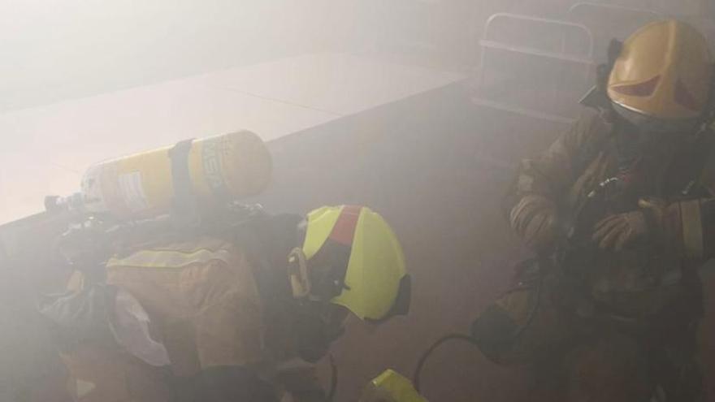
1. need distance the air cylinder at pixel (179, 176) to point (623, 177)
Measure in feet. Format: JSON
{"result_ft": 3.9}
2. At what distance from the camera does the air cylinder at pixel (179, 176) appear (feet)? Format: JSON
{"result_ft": 9.0}
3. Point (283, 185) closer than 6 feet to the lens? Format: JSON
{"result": false}
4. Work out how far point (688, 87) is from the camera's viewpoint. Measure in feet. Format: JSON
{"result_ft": 9.3}
